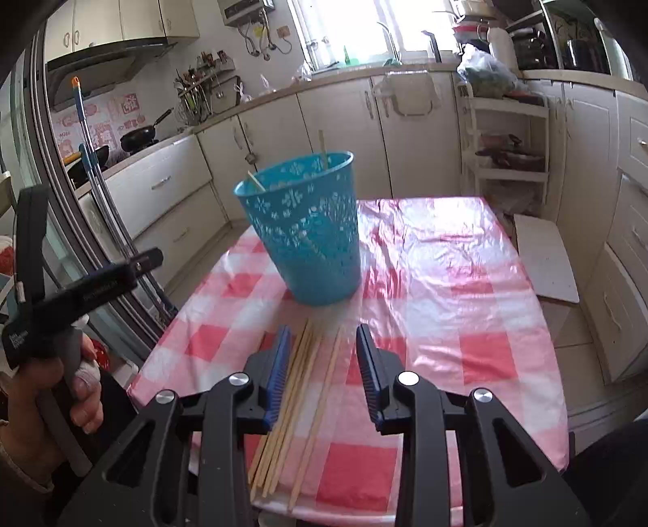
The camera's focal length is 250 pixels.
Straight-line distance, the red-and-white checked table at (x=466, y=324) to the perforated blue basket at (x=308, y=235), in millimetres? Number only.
187

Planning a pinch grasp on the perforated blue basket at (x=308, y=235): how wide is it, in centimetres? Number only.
11.0

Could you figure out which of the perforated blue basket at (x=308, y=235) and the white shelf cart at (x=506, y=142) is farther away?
white shelf cart

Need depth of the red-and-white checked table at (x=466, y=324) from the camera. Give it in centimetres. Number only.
22.5

